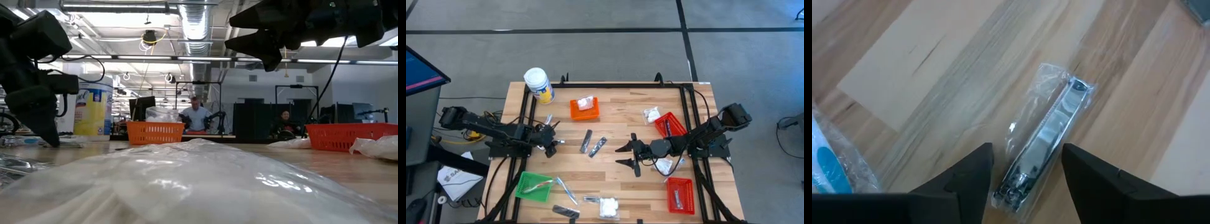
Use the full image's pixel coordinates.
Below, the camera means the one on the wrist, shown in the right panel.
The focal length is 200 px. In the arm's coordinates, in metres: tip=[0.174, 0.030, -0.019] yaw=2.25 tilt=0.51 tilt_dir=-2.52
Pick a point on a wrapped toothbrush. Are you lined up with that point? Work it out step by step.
Wrapped toothbrush: at (827, 171)
Spot straight below the gripper: (1030, 149)
Error right in the picture: about -0.102 m
Error up in the picture: about -0.010 m
Picture right, in the arm's axes = (cos(yaw), sin(yaw)) = (cos(2.25), sin(2.25)) = (-0.628, 0.778)
Picture up, in the arm's axes = (-sin(yaw), cos(yaw)) = (-0.778, -0.628)
Move = error right * picture right + error up * picture up = -0.102 * (-0.628, 0.778) + (-0.010) * (-0.778, -0.628) = (0.072, -0.073) m
Goal = tip + move = (0.174, 0.030) + (0.072, -0.073) = (0.246, -0.043) m
Length of the move = sqrt(0.072^2 + (-0.073)^2) = 0.103 m
Lined up (within 0.02 m)? 0.103 >= 0.02, so no
